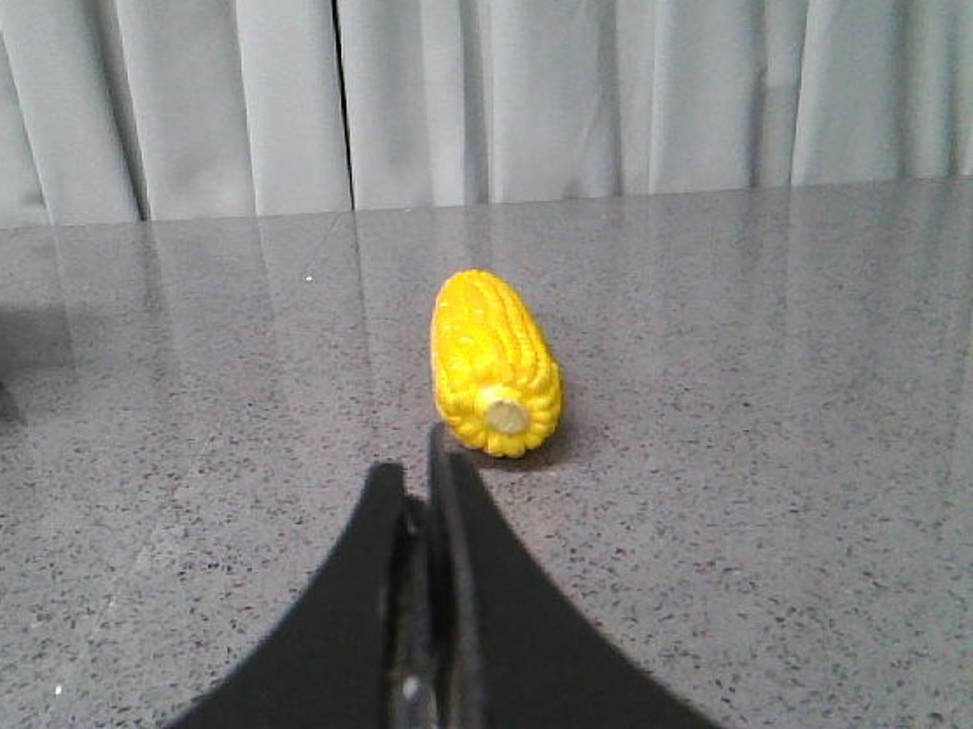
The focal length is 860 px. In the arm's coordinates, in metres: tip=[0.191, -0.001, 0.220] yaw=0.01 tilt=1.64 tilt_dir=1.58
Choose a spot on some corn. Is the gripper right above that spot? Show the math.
Corn: at (496, 374)
Spot straight below the gripper: below the image
Gap right in the image ≈ 0.021 m
Gap up in the image ≈ 0.205 m
Image right, in the arm's axes = (cos(yaw), sin(yaw)) = (cos(0.01), sin(0.01)) = (1.000, 0.010)
Image up, in the arm's axes = (-sin(yaw), cos(yaw)) = (-0.010, 1.000)
Move = gap right · image right + gap up · image up = 0.021 · (1.000, 0.010) + 0.205 · (-0.010, 1.000) = (0.019, 0.205) m
Target = tip + move = (0.191, -0.001) + (0.019, 0.205) = (0.210, 0.204) m
Length of the move = √(0.019² + 0.205²) = 0.206 m
Lined up (within 0.02 m)? 0.206 ≥ 0.02, so no
